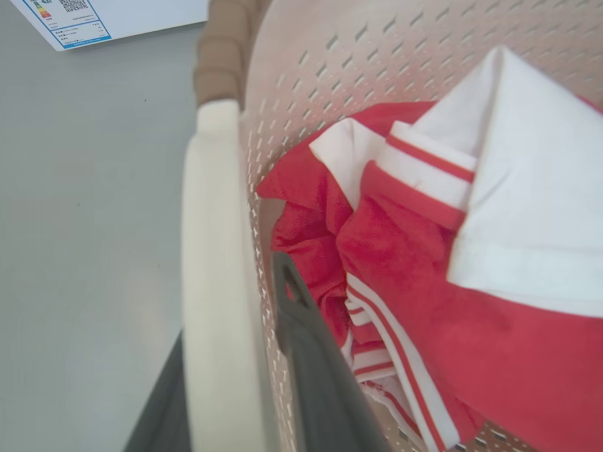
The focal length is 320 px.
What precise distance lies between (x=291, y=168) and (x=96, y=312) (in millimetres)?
310

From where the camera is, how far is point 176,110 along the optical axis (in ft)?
1.35

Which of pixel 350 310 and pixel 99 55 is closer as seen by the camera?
pixel 350 310

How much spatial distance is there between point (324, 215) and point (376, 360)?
7.8 cm

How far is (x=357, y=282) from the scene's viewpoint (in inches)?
6.38

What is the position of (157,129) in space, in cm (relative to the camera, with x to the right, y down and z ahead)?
(-19.7, -13.3, 40.5)

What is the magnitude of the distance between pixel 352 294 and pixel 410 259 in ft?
0.12

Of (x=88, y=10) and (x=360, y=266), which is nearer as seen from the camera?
(x=360, y=266)

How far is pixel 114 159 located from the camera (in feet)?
1.29

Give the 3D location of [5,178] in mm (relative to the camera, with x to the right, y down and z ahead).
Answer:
(-397, -63, 367)

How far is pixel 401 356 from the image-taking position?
15.1 cm

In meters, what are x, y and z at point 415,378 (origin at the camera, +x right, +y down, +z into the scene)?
(0.050, 0.067, 0.148)

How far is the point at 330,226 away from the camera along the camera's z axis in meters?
0.17

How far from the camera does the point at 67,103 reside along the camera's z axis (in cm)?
38.7

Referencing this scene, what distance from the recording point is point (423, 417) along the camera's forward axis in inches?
5.86

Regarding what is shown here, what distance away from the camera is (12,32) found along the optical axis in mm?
374

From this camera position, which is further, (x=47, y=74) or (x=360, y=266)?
(x=47, y=74)

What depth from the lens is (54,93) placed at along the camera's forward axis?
0.38 metres

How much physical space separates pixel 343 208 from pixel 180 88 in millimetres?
359

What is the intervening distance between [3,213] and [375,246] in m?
0.48

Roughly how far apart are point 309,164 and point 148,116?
1.125 feet
